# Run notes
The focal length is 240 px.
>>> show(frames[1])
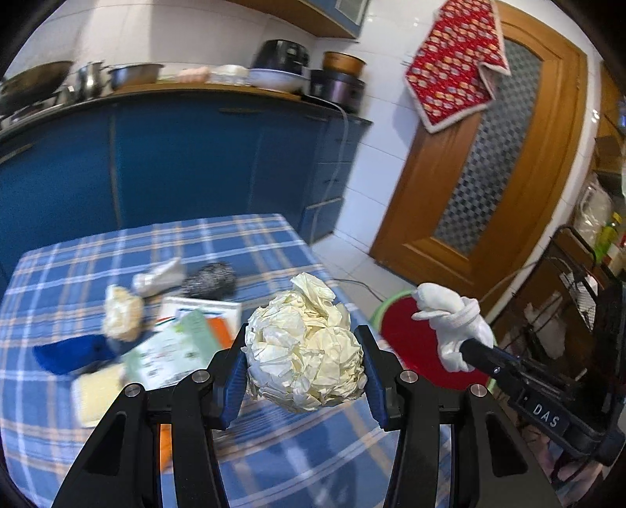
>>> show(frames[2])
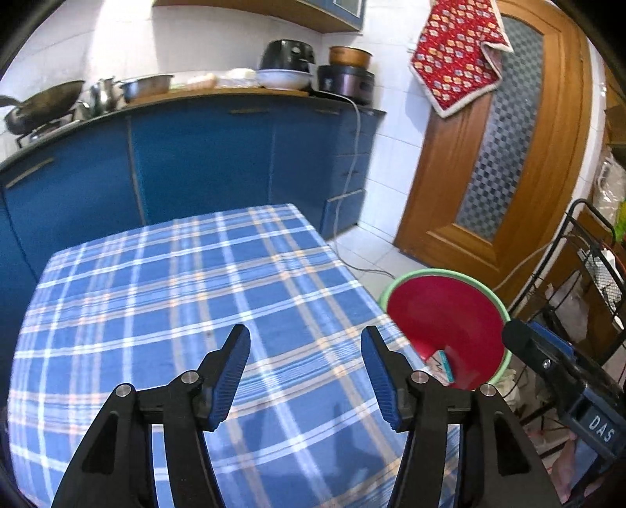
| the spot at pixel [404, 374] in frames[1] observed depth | 77 mm |
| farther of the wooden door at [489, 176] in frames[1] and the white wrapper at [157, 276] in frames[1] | the wooden door |
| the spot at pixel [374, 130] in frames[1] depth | 1178 mm |
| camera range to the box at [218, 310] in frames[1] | 244 mm |
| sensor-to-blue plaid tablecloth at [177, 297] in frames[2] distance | 276 mm |
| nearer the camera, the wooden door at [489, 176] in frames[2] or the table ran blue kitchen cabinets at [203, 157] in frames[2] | the table ran blue kitchen cabinets |
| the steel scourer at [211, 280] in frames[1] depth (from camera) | 257 mm |
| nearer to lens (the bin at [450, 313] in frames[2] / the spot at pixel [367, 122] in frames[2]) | the bin at [450, 313] in frames[2] |
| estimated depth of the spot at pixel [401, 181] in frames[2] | 1273 mm |
